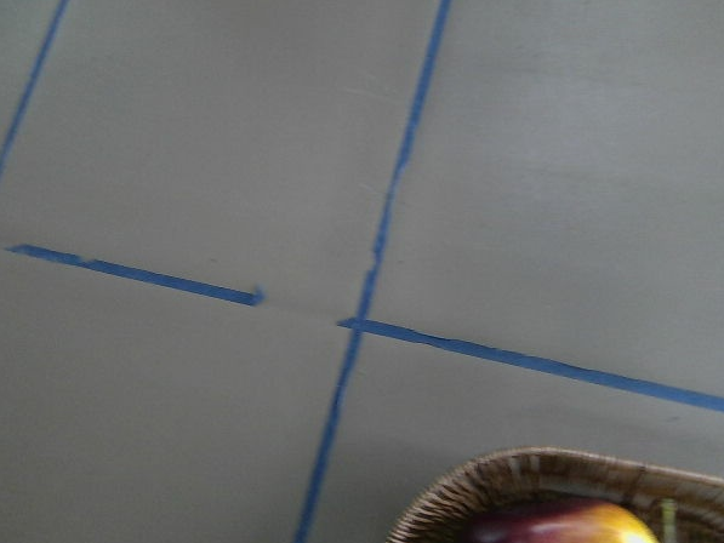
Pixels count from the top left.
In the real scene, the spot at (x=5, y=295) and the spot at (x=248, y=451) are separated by 0.281 m, point to point.
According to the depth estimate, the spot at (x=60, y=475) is 0.478 m from the camera.
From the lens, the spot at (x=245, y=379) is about 0.467 m away.
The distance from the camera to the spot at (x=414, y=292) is 0.458 m.
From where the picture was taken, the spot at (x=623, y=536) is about 0.344 m away.
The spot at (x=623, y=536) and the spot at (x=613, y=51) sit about 0.377 m from each other.
